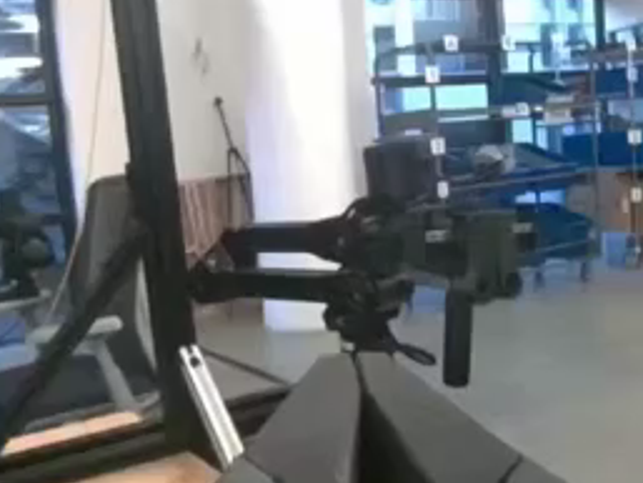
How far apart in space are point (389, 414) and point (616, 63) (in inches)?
222.26

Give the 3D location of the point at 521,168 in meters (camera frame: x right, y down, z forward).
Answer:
(1.178, -0.427, 4.852)

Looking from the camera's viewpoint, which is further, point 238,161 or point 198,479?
point 238,161

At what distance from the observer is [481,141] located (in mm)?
5064

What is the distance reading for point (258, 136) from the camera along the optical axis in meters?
4.580

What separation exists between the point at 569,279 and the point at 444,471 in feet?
18.077

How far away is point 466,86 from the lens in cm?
513.8

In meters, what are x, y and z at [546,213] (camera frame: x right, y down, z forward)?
(1.308, -0.159, 4.788)

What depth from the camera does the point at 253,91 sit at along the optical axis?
456.0 centimetres

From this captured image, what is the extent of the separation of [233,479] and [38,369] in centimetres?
74.2

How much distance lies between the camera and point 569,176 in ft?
16.133

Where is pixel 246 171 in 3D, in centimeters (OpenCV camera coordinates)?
(-43.1, -39.6, 460.4)

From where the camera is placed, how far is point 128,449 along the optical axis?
2.646ft

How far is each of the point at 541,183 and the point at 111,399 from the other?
3.426m

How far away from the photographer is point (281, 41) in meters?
4.417

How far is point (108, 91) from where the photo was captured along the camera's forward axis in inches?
176.75

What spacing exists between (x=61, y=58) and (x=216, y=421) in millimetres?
4076

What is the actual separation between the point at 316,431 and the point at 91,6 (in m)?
4.777

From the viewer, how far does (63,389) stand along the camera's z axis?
2154mm
